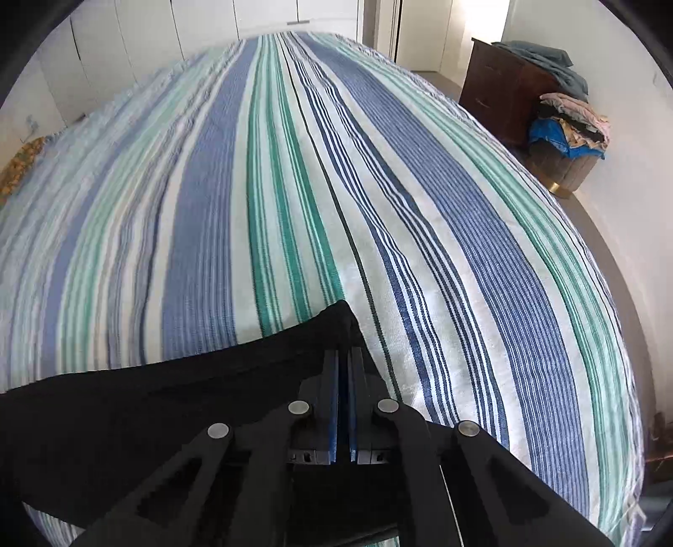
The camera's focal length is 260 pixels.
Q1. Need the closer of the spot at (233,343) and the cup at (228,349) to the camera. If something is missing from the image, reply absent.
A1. absent

Q2. I want to know how far the spot at (201,131) is from the camera. [metres]
A2. Roughly 0.214 metres

Q3. Give the pixel coordinates of the striped bed. If something is missing from the image, reply absent.
A3. (294,189)

